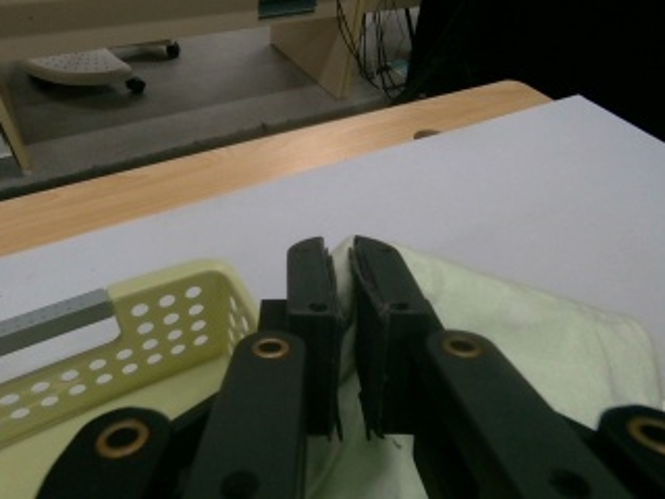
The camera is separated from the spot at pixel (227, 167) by 474 millimeters.
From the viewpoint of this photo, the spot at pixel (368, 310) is 86 millimeters away.
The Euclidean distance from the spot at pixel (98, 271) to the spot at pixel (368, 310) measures 308 millimeters.
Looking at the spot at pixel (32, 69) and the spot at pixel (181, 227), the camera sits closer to the spot at pixel (181, 227).
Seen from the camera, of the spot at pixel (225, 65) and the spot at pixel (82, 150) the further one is the spot at pixel (225, 65).
